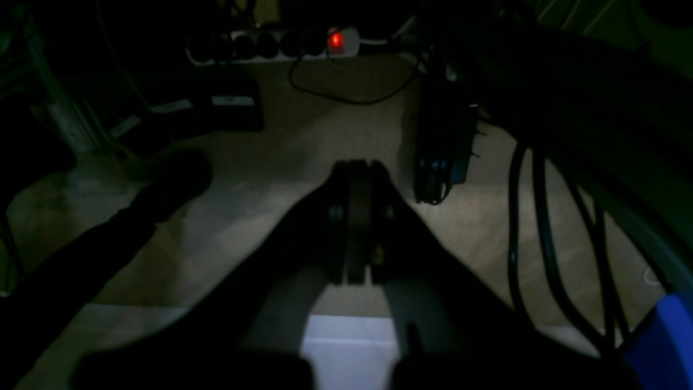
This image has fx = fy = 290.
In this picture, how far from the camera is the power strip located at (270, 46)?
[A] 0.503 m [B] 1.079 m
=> [A]
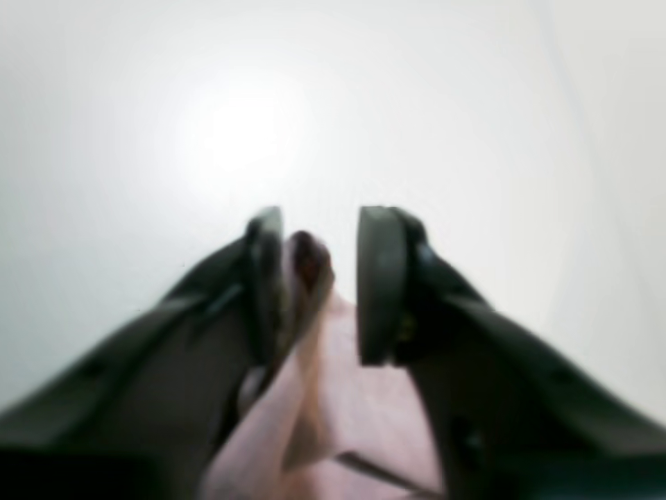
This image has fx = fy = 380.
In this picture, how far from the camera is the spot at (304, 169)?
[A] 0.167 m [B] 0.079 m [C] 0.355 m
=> [A]
